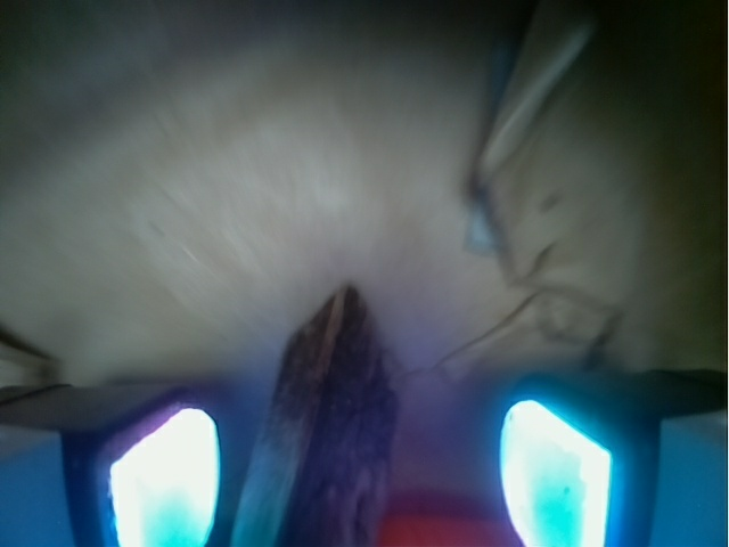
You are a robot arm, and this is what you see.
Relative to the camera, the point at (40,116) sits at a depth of 6.9 cm.
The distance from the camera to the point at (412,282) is 8.2 cm.
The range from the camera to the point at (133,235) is 7.7 cm.
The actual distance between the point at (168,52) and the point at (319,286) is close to 5.6 cm.
